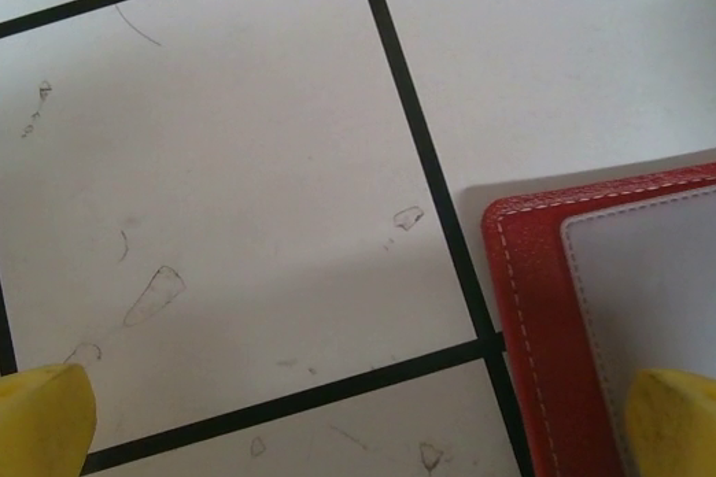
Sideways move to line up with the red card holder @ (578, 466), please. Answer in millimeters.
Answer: right 42 millimeters
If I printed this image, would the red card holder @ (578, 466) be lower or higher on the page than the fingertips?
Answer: lower
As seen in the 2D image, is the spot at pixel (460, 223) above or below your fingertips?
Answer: above
